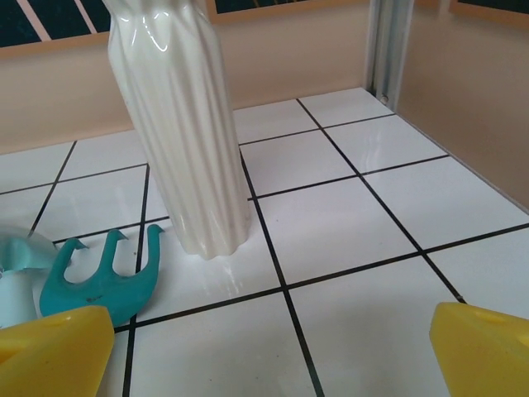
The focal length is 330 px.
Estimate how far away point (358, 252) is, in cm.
23.2
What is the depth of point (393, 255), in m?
0.227
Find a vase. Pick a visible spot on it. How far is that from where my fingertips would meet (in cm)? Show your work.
Where the fingertips would meet: at (271, 322), depth ≈ 9.3 cm
Vase: at (164, 45), depth ≈ 15.0 cm
Ahead = object depth - fingertip depth = 15.0 - 9.3 = 5.7 cm
Right of the fingertips ≈ -4.8 cm
Down from the fingertips ≈ -10.6 cm
Distance = sqrt(ahead^2 + right^2 + down^2) = sqrt(5.7^2 + (-4.8)^2 + (-10.6)^2) = 13.0 cm
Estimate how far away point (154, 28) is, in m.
0.146
